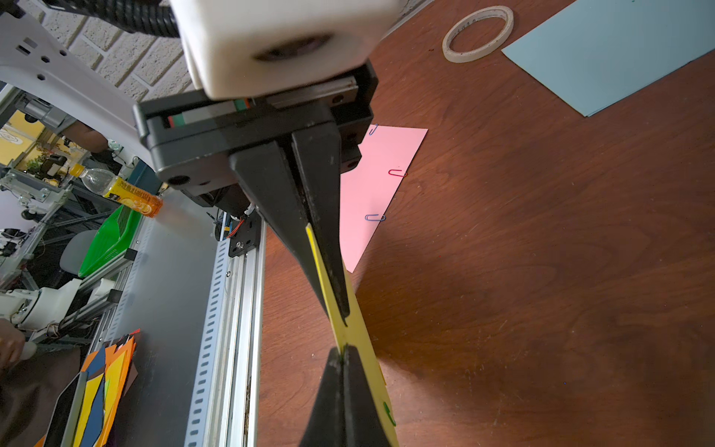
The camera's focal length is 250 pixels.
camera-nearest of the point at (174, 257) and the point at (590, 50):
the point at (590, 50)
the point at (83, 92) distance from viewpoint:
302 mm
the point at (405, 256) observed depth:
284 mm
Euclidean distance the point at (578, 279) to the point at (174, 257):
701 mm
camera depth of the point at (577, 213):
216 mm
